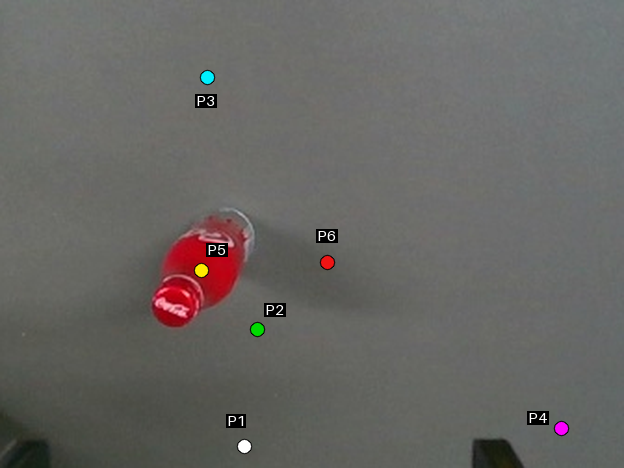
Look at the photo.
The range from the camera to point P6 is 24 in.
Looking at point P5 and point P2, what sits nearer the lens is point P5.
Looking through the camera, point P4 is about 25 in away.
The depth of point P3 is 23 in.
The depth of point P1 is 26 in.
